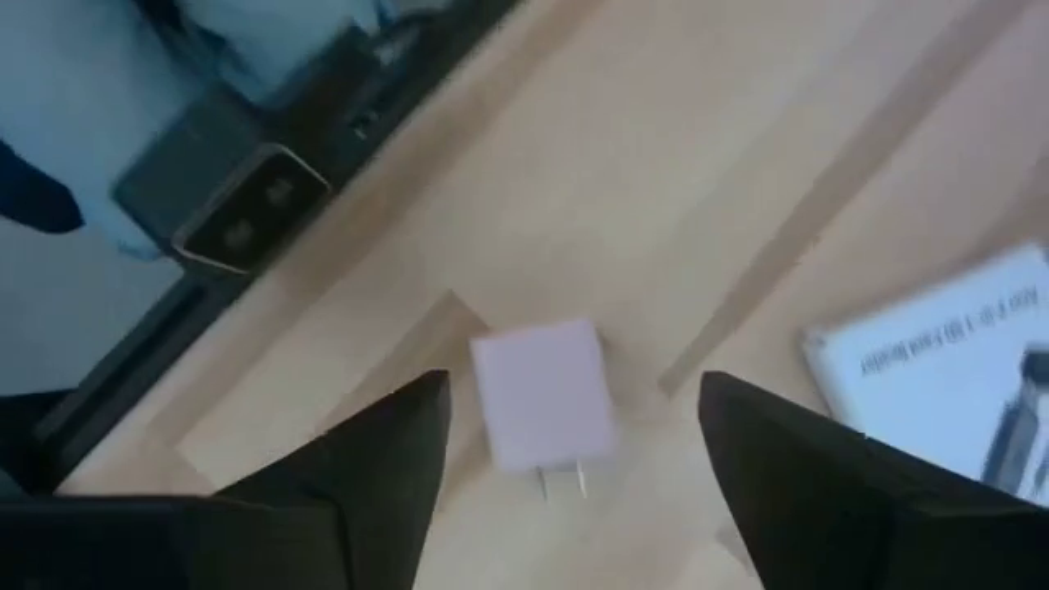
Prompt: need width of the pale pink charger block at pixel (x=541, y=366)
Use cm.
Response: 3.9 cm

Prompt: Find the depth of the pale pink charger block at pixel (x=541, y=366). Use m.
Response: 0.168 m

